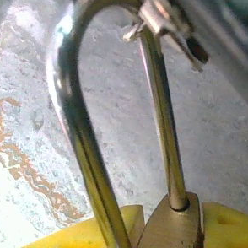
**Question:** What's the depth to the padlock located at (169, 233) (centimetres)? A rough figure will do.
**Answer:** 8

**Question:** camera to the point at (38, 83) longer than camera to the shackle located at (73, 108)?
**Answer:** Yes.

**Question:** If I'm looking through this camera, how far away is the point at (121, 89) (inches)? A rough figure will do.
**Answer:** 5

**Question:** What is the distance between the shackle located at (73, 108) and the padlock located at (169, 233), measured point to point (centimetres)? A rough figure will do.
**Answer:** 5

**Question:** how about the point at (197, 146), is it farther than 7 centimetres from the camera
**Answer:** Yes.

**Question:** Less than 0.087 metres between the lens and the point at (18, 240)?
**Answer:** No.

